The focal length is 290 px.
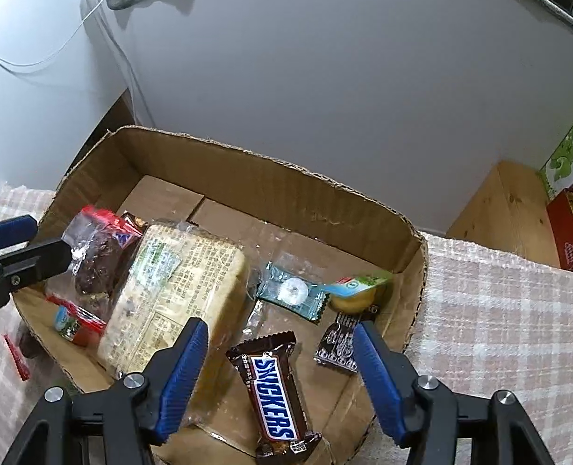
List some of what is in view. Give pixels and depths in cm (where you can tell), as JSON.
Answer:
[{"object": "wooden stand", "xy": [505, 218], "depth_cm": 51.9}, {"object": "small green-and-yellow snack pack", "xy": [358, 292], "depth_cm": 16.6}, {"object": "teal candy", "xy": [290, 290], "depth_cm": 18.2}, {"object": "cardboard box", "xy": [258, 176], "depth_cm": 18.4}, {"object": "red scrap", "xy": [17, 358]}, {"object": "large pale bread pack", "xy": [178, 297], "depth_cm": 15.2}]

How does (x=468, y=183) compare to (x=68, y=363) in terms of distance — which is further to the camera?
(x=468, y=183)

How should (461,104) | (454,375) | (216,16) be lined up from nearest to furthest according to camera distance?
(454,375) → (216,16) → (461,104)

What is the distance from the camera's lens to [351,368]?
158 mm

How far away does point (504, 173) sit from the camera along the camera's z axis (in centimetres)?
55.4

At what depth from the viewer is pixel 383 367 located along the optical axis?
0.08 metres

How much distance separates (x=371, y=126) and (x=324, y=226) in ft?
1.68

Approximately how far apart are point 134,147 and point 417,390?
10.09 inches

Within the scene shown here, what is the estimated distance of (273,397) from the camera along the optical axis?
0.14 m

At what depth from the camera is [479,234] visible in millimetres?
648

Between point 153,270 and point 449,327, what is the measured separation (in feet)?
0.68

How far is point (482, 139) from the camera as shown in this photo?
53.9 cm

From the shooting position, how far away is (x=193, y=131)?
2.396 feet

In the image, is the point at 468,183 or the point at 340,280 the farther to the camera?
the point at 468,183

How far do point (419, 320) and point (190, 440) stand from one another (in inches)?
6.58

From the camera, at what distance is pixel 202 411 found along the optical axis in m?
0.15

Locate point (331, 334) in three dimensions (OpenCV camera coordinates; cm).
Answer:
(2.7, 6.1, 16.5)

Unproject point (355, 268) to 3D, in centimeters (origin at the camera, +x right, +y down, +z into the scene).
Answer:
(4.8, 2.4, 19.3)
